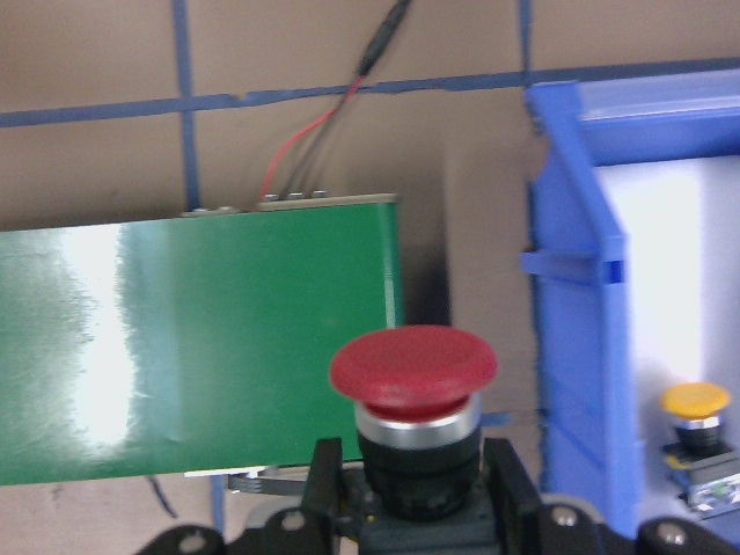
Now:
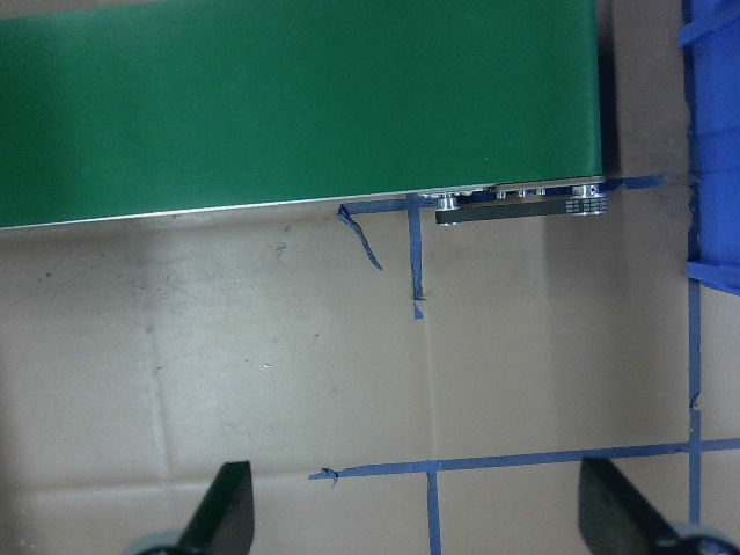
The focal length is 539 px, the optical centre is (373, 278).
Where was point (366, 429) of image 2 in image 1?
out of view
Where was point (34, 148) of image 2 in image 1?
out of view
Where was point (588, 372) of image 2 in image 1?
out of view
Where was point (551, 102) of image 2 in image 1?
hidden
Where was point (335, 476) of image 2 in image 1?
out of view
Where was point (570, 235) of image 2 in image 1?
hidden
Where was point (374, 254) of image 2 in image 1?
[170, 495]
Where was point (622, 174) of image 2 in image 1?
hidden
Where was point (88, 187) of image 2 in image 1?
out of view
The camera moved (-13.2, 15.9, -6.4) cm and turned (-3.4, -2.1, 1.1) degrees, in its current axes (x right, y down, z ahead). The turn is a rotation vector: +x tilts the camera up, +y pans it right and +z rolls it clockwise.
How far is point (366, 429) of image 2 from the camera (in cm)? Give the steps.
In image 1: out of view, so can't triangulate
Depth ~ 49.0 cm
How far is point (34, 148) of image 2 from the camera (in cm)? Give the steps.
In image 1: out of view, so can't triangulate
Depth ~ 39.8 cm
